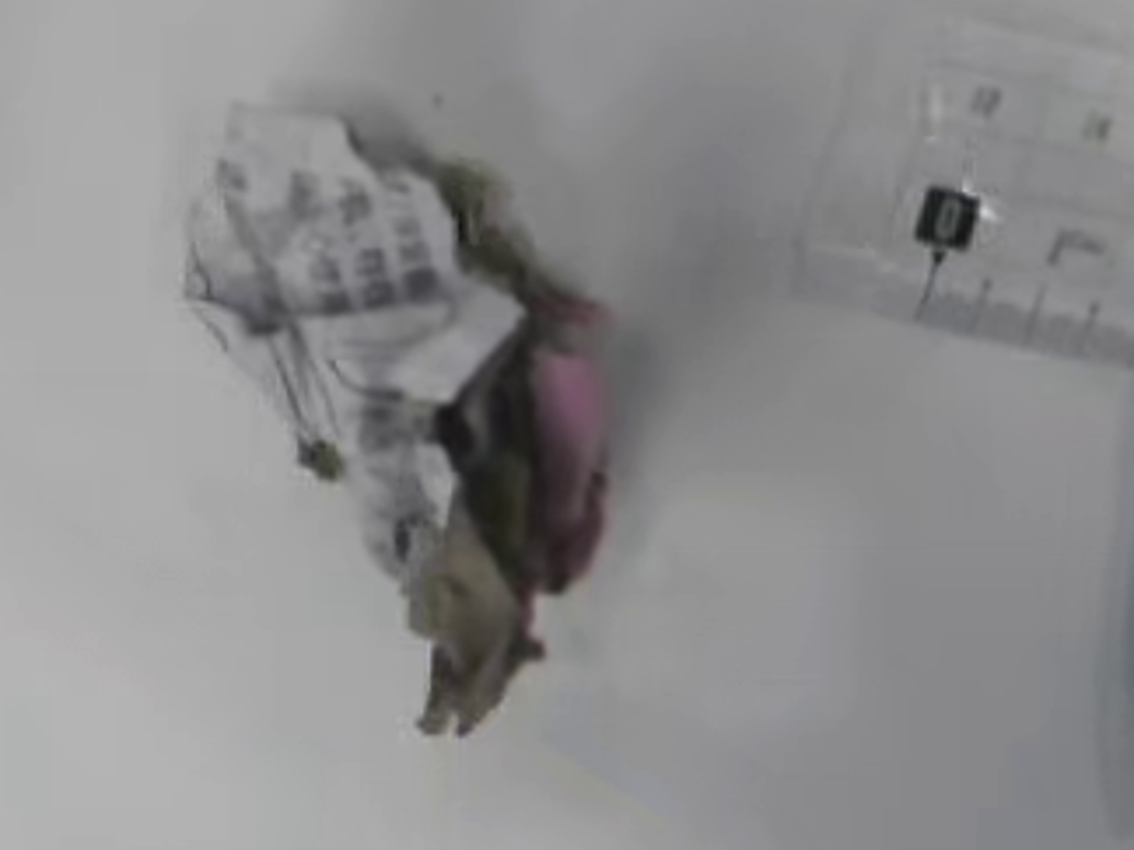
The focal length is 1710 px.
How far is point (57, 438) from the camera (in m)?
0.194
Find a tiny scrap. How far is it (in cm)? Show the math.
Location: (376, 292)
Edges: (291, 112), (551, 592)
Size in the image = √((551 - 291)² + (592 - 112)²) = 546 px
Real size ≈ 5.2 cm
Distance from the camera = focal length × real size / size in the image = 1710 × 5.2 / 546 = 16.3 cm
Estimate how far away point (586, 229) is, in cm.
17.7
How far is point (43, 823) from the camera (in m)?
0.216
